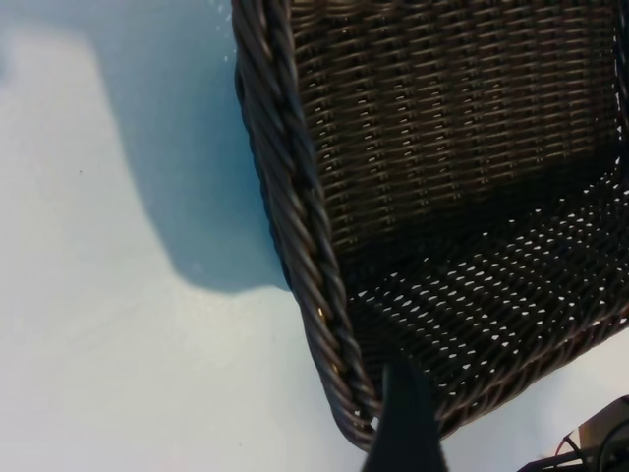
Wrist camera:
Input: What is the distance between the camera and the spot at pixel 95,359 (centimeters)? A rough figure will do. Answer in a sentence.
Output: The z-distance from the camera to the spot at pixel 95,359 is 20cm.
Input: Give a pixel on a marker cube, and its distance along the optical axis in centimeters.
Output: I don't see any marker cube in this image.
Input: At what distance from the camera does the spot at pixel 461,46 appear (centimeters)? A rough figure will do. Answer in a sentence.
Output: The image puts the spot at pixel 461,46 at a depth of 24cm.
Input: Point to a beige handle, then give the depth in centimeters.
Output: I'd need a view that shows the beige handle, and this one doesn't.
Input: Looking at this photo, what's the depth of the basket seen at 305,216 (centimeters)? A rough figure will do. Answer in a sentence.
Output: The camera is separated from the basket seen at 305,216 by 15cm.
